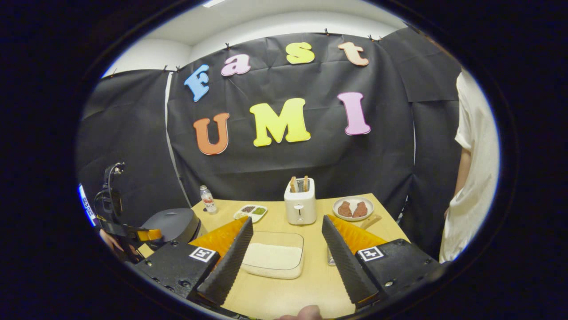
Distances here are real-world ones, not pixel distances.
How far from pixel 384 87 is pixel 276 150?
3.022 feet

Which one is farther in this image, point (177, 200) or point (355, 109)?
point (177, 200)

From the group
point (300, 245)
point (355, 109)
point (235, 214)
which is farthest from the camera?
point (355, 109)

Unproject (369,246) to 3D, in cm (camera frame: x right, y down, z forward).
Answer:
(6.1, 6.8, 7.2)

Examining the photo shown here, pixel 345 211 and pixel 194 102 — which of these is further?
pixel 194 102

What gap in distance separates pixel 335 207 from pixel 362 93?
0.802m

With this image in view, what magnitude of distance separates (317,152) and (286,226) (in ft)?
1.662

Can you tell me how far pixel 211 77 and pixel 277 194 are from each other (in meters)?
1.106

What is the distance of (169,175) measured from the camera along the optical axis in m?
0.804

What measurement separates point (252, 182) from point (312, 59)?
3.462 feet

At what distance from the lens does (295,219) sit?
0.558 metres

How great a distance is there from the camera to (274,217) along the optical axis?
2.161 ft

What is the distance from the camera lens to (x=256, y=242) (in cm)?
46.8

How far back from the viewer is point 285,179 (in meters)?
0.889

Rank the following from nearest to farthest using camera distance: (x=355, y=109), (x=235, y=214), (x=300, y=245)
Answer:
(x=300, y=245) → (x=235, y=214) → (x=355, y=109)

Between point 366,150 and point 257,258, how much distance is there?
0.859 meters

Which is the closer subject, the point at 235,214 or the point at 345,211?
the point at 345,211

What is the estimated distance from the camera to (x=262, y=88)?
2.636 feet

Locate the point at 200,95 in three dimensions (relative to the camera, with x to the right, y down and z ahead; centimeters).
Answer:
(-63.3, -57.4, 80.3)

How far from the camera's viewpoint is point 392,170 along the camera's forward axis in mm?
771

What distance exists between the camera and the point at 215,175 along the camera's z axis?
3.079 ft

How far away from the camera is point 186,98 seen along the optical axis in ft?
2.555

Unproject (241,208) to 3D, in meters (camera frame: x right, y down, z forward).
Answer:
(-0.250, 0.288, 0.751)
